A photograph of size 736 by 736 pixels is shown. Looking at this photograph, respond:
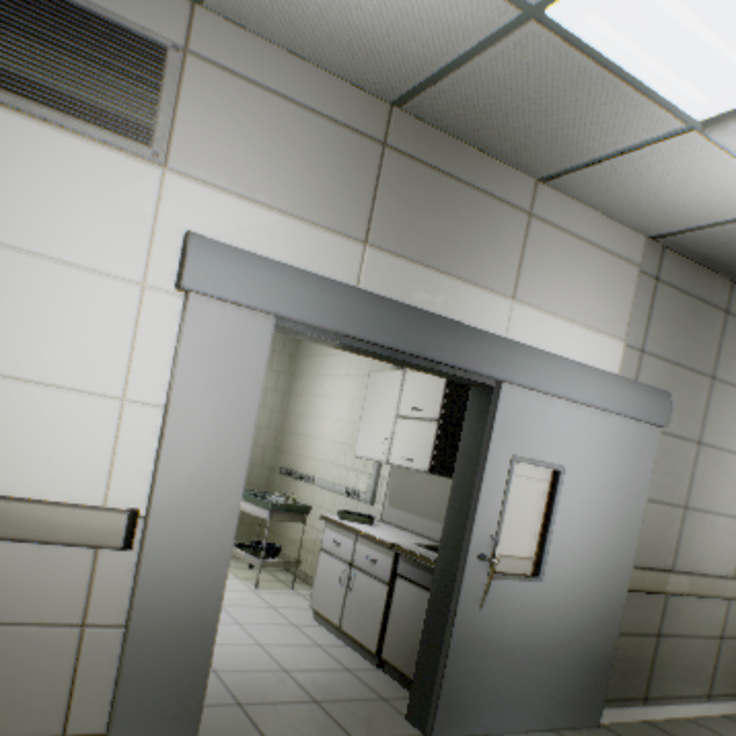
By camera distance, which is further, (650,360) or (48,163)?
(650,360)

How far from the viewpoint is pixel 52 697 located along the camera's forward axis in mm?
2657

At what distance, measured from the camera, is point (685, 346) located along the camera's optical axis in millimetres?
4702

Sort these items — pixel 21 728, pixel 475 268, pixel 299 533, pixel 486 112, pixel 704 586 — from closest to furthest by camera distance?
pixel 21 728, pixel 486 112, pixel 475 268, pixel 704 586, pixel 299 533

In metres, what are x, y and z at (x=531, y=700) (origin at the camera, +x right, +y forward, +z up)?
(1.04, 3.89, -2.13)

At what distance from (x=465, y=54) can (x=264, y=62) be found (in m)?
0.90

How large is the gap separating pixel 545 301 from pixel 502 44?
61.8 inches

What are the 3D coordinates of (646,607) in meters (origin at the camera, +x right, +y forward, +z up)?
(2.03, 4.55, -1.76)

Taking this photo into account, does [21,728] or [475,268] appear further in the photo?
[475,268]

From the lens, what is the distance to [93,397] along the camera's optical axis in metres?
2.80

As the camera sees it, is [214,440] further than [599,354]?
No

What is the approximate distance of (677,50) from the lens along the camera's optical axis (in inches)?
106

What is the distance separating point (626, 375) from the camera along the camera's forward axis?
173 inches

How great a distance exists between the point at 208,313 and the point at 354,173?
1053 millimetres

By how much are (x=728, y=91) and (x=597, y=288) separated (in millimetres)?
1538

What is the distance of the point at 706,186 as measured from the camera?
143 inches

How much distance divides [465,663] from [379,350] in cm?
189

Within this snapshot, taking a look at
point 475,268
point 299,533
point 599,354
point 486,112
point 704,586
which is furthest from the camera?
point 299,533

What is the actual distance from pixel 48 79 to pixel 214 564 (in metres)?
2.07

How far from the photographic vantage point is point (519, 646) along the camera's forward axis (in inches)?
151

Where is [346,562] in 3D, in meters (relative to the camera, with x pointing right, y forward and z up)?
(-0.18, 5.28, -1.64)

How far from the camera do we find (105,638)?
9.10 feet

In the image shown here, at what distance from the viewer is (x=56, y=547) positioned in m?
2.70
